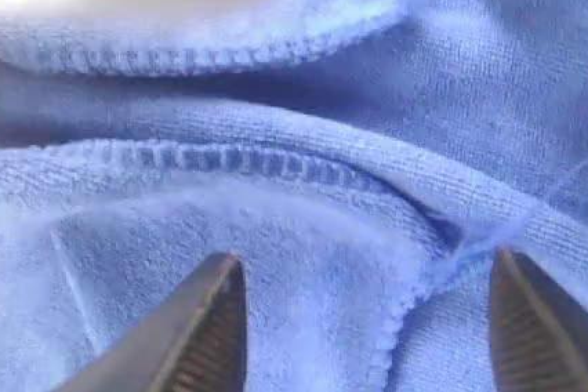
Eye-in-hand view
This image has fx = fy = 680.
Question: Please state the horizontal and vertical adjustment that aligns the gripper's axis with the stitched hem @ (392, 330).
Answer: 0.7 centimeters to the right; 3.8 centimeters down

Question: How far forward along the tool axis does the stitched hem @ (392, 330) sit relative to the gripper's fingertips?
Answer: Roughly 4.1 centimeters

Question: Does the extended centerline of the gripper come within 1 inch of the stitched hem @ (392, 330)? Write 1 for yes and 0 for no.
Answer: 0

